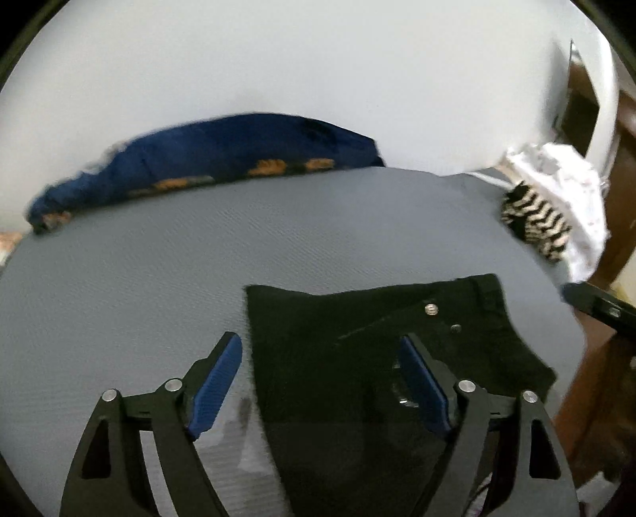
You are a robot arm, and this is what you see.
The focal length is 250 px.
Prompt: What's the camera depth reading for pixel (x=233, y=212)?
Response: The depth of pixel (x=233, y=212) is 14.0 inches.

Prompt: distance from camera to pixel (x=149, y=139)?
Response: The estimated depth of pixel (x=149, y=139) from the camera is 12.6 inches.

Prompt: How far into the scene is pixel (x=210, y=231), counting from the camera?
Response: In camera coordinates, pixel (x=210, y=231) has a depth of 12.6 inches.

